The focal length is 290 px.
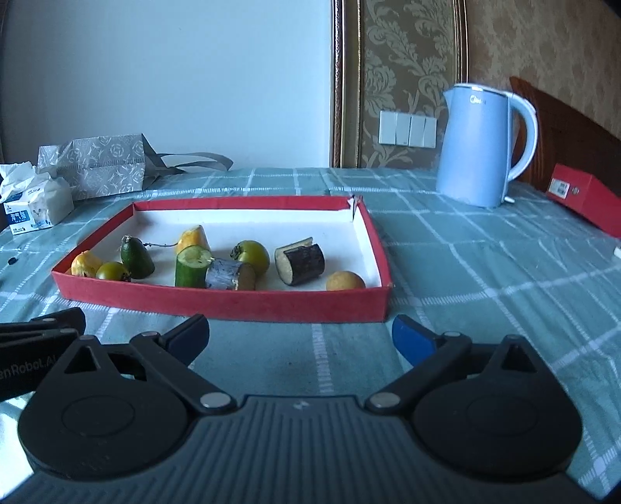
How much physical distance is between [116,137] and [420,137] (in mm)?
743

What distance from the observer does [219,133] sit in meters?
0.739

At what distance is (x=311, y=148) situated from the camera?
2.539 ft

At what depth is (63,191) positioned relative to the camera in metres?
0.408

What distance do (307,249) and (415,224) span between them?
0.681ft

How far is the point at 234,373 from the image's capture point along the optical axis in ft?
0.566

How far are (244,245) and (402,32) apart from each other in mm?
729

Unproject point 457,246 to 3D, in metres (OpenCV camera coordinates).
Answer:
(0.200, -0.001, 0.327)

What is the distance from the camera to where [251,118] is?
2.383 ft

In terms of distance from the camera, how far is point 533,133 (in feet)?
1.240

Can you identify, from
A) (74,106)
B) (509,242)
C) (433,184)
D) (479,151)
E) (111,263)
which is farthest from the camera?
(74,106)

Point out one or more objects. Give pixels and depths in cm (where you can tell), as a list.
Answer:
- blue kettle (481, 145): 43.5 cm
- red box (586, 198)
- red tray (225, 304): 20.5 cm

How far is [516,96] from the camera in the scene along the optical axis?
37.4 centimetres

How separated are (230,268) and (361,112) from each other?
0.616m

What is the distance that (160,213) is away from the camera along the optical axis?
0.371 m

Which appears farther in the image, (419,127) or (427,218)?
(419,127)

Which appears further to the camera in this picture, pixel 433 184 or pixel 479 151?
pixel 433 184

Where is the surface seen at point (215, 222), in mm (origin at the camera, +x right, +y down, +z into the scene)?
(-109, -32, 369)
